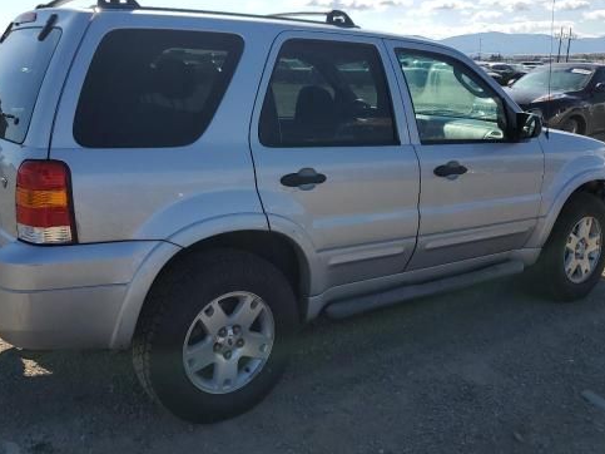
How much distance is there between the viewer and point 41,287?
2571mm

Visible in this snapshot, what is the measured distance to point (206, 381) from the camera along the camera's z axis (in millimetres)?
3122

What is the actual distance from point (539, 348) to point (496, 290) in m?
1.02

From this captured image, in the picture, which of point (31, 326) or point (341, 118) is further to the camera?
point (341, 118)

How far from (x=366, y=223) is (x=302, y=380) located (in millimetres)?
932

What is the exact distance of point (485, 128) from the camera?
13.9 feet

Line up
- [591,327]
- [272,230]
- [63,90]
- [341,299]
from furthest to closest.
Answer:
[591,327]
[341,299]
[272,230]
[63,90]

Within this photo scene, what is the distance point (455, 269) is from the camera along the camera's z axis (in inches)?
164

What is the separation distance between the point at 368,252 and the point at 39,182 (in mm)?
1770

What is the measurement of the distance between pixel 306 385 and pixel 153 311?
109 centimetres

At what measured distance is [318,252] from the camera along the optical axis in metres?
3.35

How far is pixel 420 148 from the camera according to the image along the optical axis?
3716 millimetres

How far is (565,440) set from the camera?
3202mm

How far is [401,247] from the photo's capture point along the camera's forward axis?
374cm

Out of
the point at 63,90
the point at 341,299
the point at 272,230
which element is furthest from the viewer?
the point at 341,299

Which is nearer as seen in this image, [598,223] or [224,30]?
[224,30]

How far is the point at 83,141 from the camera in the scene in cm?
261

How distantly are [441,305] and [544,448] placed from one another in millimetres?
1738

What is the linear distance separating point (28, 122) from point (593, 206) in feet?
12.9

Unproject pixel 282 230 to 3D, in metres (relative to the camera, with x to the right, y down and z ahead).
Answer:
(-0.10, 0.01, 3.13)

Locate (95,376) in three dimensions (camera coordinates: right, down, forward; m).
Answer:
(-1.12, 0.81, 3.52)

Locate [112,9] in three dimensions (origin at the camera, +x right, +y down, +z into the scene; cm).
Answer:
(-83, -95, 282)

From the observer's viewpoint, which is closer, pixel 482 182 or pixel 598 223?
pixel 482 182
